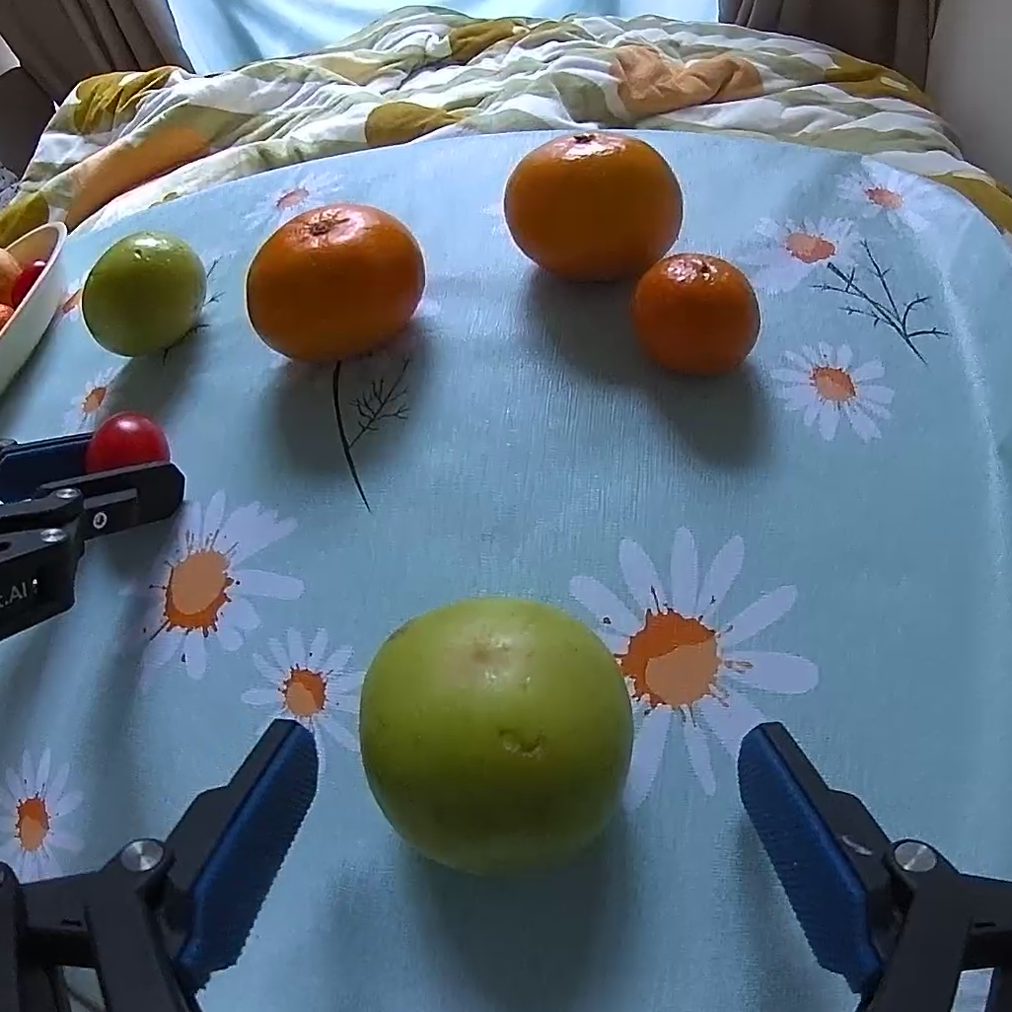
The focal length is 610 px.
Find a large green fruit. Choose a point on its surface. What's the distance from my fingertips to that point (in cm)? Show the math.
Where the fingertips would meet: at (527, 737), depth ≈ 12.9 cm
Large green fruit: at (497, 708), depth ≈ 9.0 cm
Forward = object depth − fingertip depth = 9.0 − 12.9 = -3.9 cm
Right of the fingertips ≈ -0.5 cm
Down from the fingertips ≈ -1.6 cm
Straight-line distance = √(forward² + right² + down²) = √((-3.9)² + (-0.5)² + (-1.6)²) = 4.2 cm
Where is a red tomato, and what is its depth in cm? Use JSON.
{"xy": [124, 441], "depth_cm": 16.4}
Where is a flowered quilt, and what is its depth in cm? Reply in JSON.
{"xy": [129, 143], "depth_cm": 61.1}
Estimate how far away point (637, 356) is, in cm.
17.5
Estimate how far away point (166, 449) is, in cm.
17.6
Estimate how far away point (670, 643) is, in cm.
13.7
